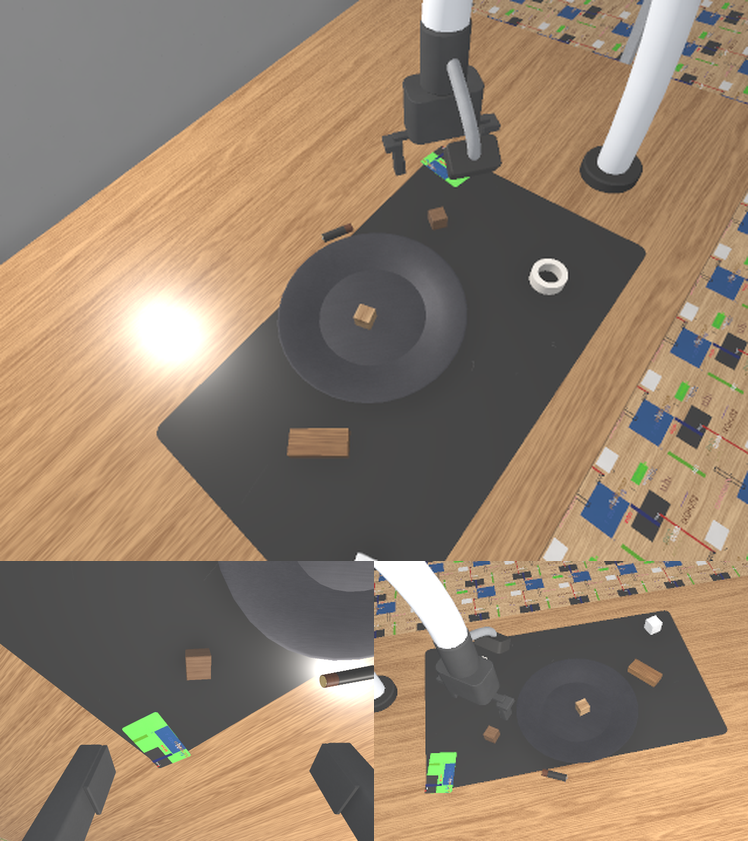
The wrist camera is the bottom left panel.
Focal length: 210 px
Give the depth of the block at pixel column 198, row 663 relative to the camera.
0.190 m
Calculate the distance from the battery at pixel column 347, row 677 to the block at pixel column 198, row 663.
0.155 m
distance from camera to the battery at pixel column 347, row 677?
0.210 m
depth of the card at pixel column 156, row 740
0.270 m
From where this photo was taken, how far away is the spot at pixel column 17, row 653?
0.209 m
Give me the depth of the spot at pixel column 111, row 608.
0.187 m
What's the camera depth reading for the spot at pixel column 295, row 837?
0.406 m
